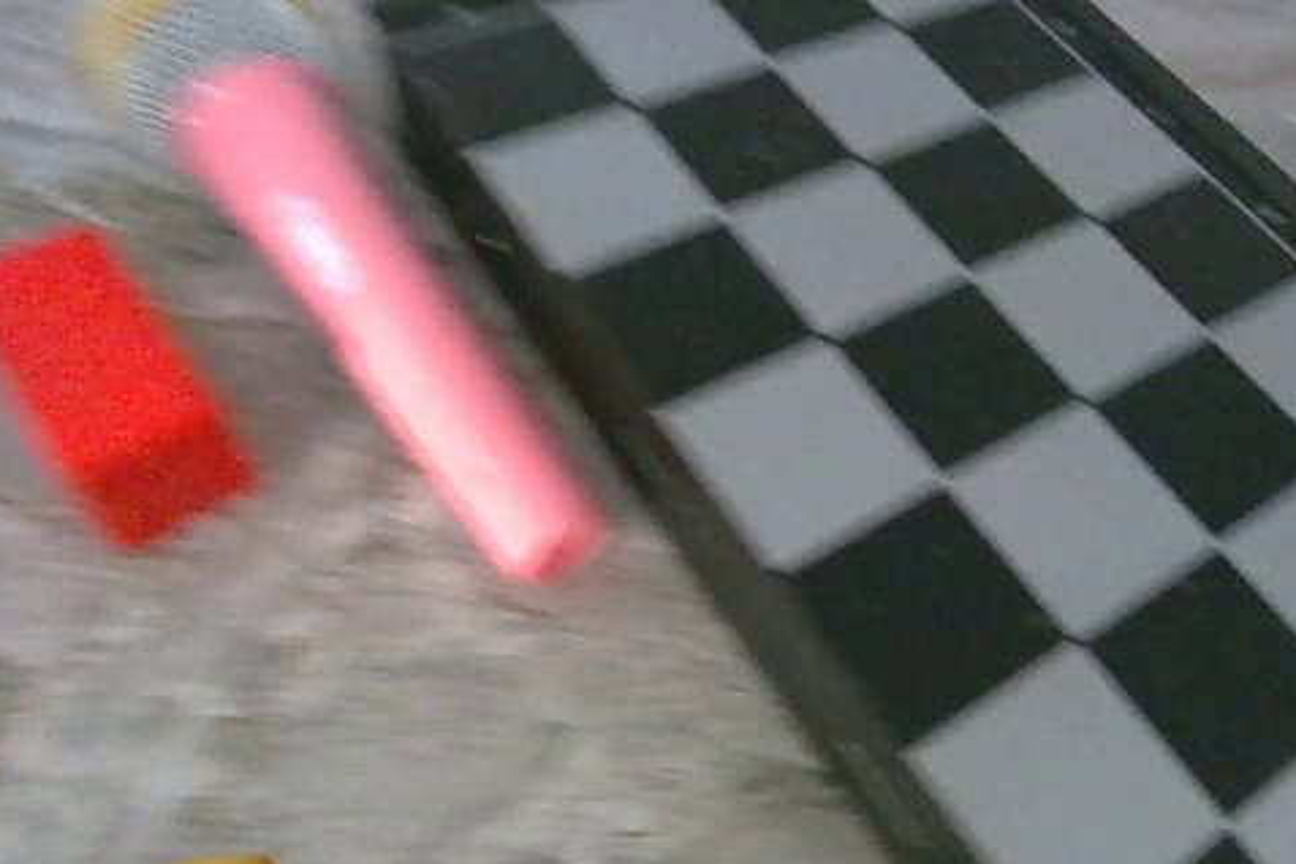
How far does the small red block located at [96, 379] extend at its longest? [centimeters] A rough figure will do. 7 cm
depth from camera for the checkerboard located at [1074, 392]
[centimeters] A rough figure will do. 22 cm
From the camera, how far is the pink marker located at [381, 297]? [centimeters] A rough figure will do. 22 cm
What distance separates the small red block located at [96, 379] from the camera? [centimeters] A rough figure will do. 20 cm
